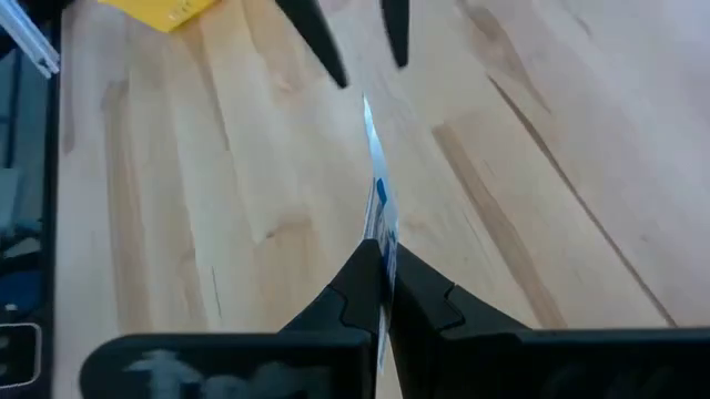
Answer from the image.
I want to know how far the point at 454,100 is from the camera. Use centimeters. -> 21.3
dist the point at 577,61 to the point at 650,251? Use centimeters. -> 10.4
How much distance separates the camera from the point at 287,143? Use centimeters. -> 24.9
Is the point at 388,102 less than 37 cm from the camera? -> yes
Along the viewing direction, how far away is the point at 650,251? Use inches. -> 6.1
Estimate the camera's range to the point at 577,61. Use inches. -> 7.6
